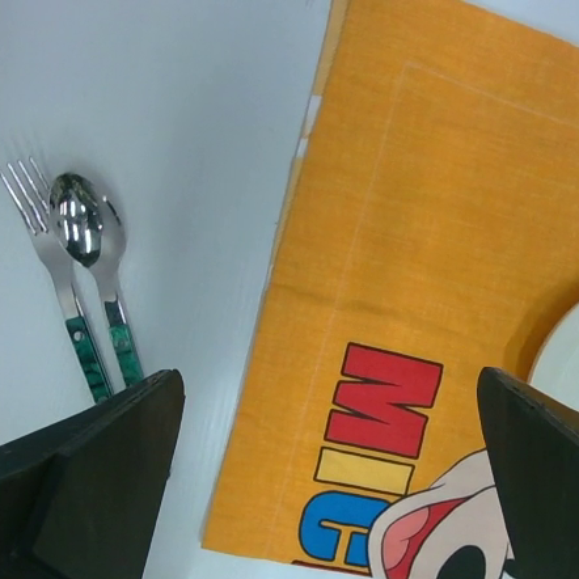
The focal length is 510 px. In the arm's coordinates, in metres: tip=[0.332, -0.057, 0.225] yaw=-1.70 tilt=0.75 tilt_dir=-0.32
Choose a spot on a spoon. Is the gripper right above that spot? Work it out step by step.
Spoon: pixel (89, 228)
Going straight down, the gripper lands at: (281, 304)
Offset right in the image ≈ -0.118 m
Offset up in the image ≈ 0.051 m
Image right, in the arm's axes = (cos(yaw), sin(yaw)) = (cos(-1.70), sin(-1.70)) = (-0.129, -0.992)
Image up, in the arm's axes = (-sin(yaw), cos(yaw)) = (0.992, -0.129)
Move = offset right × image right + offset up × image up = -0.118 × (-0.129, -0.992) + 0.051 × (0.992, -0.129) = (0.066, 0.110) m
New position = tip + move = (0.332, -0.057) + (0.066, 0.110) = (0.398, 0.053) m
Distance to move = √(0.066² + 0.110²) = 0.128 m
Lined up (within 0.02 m)? 0.128 ≥ 0.02, so no
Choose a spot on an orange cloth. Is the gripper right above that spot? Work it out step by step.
Orange cloth: pixel (497, 170)
Going straight down, the gripper lands at: (281, 304)
Offset right in the image ≈ 0.151 m
Offset up in the image ≈ 0.089 m
Image right, in the arm's axes = (cos(yaw), sin(yaw)) = (cos(-1.70), sin(-1.70)) = (-0.129, -0.992)
Image up, in the arm's axes = (-sin(yaw), cos(yaw)) = (0.992, -0.129)
Move = offset right × image right + offset up × image up = 0.151 × (-0.129, -0.992) + 0.089 × (0.992, -0.129) = (0.069, -0.161) m
New position = tip + move = (0.332, -0.057) + (0.069, -0.161) = (0.401, -0.218) m
Distance to move = √(0.069² + (-0.161)²) = 0.175 m
Lined up (within 0.02 m)? 0.175 ≥ 0.02, so no
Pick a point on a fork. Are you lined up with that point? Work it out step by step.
Fork: pixel (32, 202)
Going straight down, the gripper lands at: (281, 304)
Offset right in the image ≈ -0.156 m
Offset up in the image ≈ 0.068 m
Image right, in the arm's axes = (cos(yaw), sin(yaw)) = (cos(-1.70), sin(-1.70)) = (-0.129, -0.992)
Image up, in the arm's axes = (-sin(yaw), cos(yaw)) = (0.992, -0.129)
Move = offset right × image right + offset up × image up = -0.156 × (-0.129, -0.992) + 0.068 × (0.992, -0.129) = (0.088, 0.146) m
New position = tip + move = (0.332, -0.057) + (0.088, 0.146) = (0.420, 0.089) m
Distance to move = √(0.088² + 0.146²) = 0.170 m
Lined up (within 0.02 m)? 0.170 ≥ 0.02, so no
